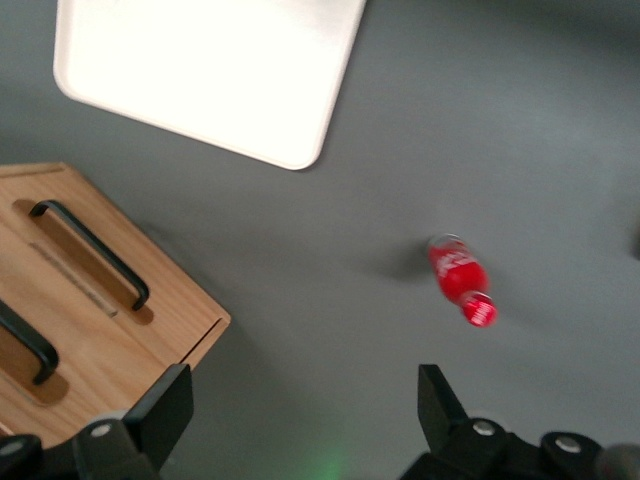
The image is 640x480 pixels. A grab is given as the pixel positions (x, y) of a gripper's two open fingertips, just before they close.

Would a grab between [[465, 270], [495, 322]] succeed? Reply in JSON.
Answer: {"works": true}

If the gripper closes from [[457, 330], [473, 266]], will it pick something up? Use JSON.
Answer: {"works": true}

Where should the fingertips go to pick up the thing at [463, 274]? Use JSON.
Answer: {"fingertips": [[453, 317], [491, 280]]}

